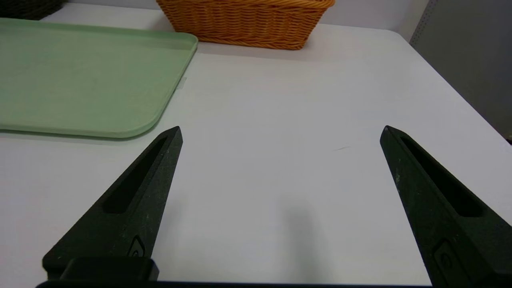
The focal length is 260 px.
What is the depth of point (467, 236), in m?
0.065
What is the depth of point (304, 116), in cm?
31.3
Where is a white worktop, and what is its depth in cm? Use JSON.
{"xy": [280, 92], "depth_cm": 35.0}
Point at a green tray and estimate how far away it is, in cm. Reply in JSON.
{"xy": [83, 76], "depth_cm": 33.9}
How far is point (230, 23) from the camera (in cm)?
42.3
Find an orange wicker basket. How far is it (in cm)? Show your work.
Location: (247, 24)
Edges: (171, 25), (316, 25)
Span in the image = 316 − 171 = 145 px
Actual span ≈ 23.9 cm
Distance from the camera = focal length × actual span / span in the image = 260 × 23.9 / 145 = 42.9 cm
